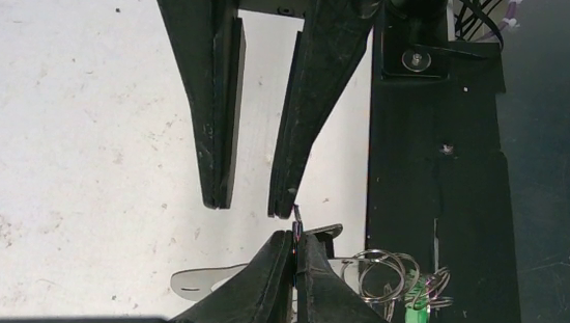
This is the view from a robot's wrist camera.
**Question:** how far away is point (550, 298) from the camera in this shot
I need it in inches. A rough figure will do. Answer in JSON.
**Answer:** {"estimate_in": 14}

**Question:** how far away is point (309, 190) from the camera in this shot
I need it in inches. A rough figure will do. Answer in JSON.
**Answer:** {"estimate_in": 17}

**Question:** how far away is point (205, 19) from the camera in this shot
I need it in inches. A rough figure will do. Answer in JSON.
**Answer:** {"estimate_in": 5}

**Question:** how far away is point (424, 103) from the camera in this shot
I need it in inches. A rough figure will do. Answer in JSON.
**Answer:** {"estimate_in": 18}

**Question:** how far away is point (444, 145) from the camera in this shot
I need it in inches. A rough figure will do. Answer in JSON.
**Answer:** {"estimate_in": 17}

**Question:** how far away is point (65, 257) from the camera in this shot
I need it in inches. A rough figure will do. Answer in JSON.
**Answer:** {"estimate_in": 17}

